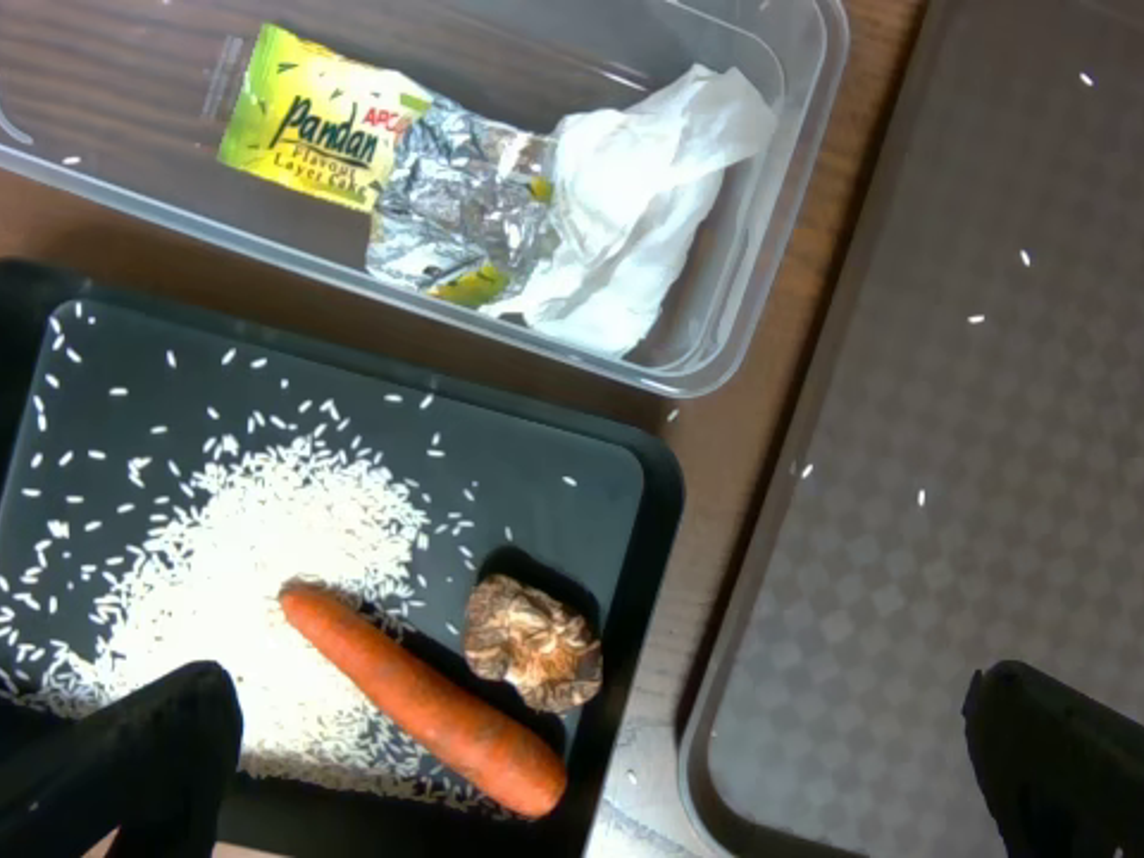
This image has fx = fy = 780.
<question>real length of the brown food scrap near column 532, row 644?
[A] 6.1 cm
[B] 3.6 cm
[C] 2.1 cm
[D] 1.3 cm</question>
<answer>A</answer>
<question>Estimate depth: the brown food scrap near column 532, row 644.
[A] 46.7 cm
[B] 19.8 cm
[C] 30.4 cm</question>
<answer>C</answer>
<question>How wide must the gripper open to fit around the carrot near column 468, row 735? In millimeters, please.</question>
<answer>24 mm</answer>
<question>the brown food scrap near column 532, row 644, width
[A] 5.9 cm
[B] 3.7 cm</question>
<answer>B</answer>
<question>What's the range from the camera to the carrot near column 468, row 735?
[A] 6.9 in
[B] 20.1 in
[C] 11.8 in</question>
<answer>C</answer>
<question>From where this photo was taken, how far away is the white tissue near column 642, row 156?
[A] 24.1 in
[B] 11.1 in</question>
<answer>B</answer>
